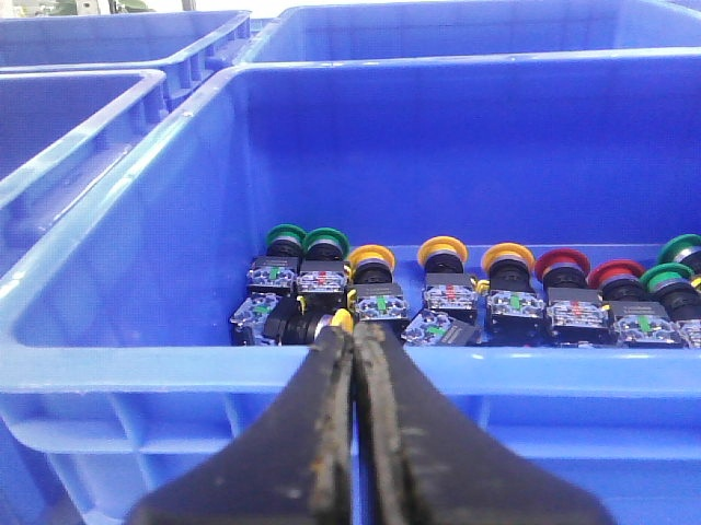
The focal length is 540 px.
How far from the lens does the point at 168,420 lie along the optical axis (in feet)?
0.489

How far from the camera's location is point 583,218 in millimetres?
452

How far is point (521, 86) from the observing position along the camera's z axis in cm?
40.0

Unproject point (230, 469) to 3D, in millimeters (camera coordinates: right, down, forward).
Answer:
(-15, 29, 68)

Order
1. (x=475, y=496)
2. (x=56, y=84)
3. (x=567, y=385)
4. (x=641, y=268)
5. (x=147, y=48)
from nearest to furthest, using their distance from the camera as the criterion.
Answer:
(x=475, y=496) → (x=567, y=385) → (x=641, y=268) → (x=56, y=84) → (x=147, y=48)

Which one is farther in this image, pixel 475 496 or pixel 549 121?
pixel 549 121

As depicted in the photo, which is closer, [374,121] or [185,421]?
[185,421]

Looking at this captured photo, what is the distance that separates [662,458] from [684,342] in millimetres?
215

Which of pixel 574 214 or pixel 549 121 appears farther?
pixel 574 214

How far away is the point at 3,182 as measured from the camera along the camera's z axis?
24.3 centimetres

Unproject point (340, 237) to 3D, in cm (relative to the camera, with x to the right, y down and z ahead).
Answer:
(-0.9, 0.0, 43.4)

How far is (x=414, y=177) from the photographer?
44.0cm

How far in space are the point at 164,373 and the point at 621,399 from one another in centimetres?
11.5

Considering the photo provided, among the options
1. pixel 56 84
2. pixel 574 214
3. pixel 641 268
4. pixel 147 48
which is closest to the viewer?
pixel 641 268

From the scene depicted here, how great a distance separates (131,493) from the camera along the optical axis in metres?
0.174

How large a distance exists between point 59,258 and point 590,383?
0.170 metres

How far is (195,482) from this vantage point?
0.212 ft

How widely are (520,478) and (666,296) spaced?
0.352 metres

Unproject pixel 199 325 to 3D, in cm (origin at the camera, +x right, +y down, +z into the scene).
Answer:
(-8.7, 5.0, 30.9)

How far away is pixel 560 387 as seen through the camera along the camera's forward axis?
0.130 meters

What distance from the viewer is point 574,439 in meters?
0.147

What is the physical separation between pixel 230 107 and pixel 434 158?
0.162m

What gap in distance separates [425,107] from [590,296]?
180 mm
